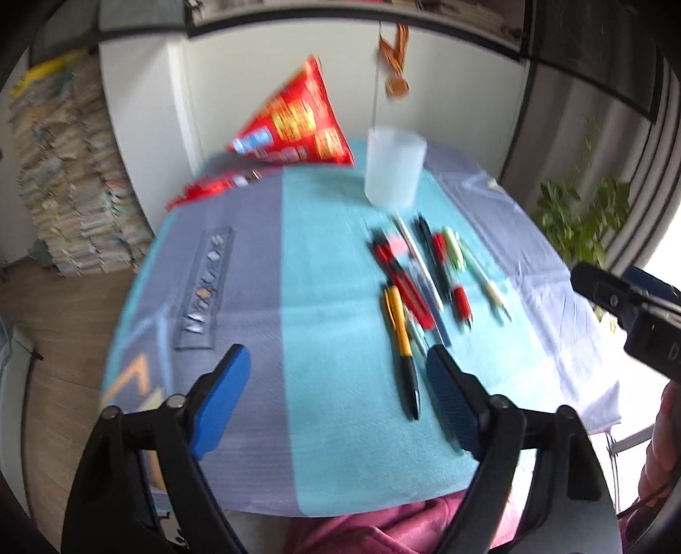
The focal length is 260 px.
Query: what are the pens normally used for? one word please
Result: writing
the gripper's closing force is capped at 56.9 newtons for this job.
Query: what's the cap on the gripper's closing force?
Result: 56.9 newtons
Query: What depth would a depth sensor at the camera report for the cup at (393, 169) (millimeters)?
Result: 297 mm
Query: Tell me how far into the scene the spot at (493, 382) sits, measured from the camera. Answer in millimeters.
Result: 185 mm
Query: In this photo, does the spot at (319, 287) lie less than 200 mm from the point the shot was taken from? Write 1 for yes and 0 for no.
Result: 0
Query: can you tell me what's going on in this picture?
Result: two black and blue grippers are held over a table with a blue and purple cloth, where there are scattered pens, a frosted white cup and a shiny red packet.
Query: Estimate the distance from the camera to the pens at (421, 281). Answer in millimeters.
Result: 251 mm
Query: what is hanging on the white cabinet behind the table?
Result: a medal on a ribbon is hanging on the white cabinet.
